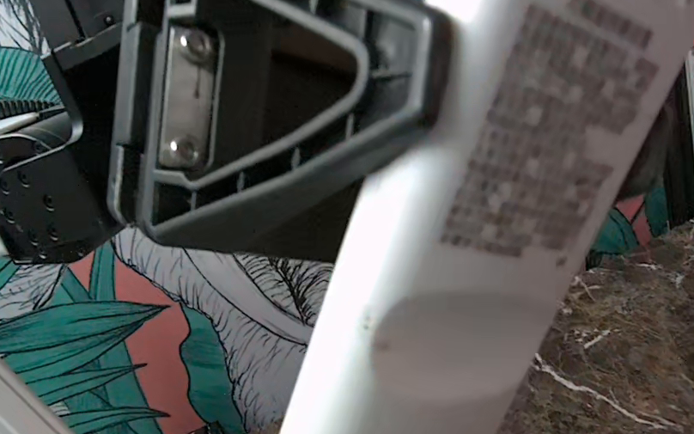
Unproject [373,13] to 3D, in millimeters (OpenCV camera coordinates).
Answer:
(4, -28, 93)

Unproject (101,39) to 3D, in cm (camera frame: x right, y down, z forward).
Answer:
(-9.2, -6.0, 22.1)

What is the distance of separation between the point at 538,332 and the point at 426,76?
2.25 inches

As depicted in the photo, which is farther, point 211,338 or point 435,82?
point 211,338

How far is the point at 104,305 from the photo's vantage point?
706 millimetres

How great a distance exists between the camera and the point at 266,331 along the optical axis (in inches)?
30.15

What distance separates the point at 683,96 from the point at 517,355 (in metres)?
0.836

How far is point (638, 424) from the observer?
1.716 feet

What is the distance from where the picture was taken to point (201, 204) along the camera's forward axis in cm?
12.5

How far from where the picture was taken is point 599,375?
1.970 ft

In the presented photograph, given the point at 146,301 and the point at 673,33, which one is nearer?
the point at 673,33

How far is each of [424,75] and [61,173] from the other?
0.672ft

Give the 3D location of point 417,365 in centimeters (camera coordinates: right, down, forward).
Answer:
(1.3, 2.6, 10.5)

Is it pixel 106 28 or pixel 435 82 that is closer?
pixel 435 82

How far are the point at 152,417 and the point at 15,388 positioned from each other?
0.379 metres

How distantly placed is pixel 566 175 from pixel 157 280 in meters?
0.679

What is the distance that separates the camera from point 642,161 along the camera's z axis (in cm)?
11.1

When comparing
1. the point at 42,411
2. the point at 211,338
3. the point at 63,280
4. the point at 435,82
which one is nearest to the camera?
the point at 435,82

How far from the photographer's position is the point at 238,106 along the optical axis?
131mm

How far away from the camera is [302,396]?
10.9cm

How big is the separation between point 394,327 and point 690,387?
561mm

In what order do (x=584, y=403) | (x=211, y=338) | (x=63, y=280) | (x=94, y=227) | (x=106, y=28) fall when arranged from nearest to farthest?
(x=106, y=28) → (x=94, y=227) → (x=584, y=403) → (x=63, y=280) → (x=211, y=338)

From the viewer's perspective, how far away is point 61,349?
2.307ft
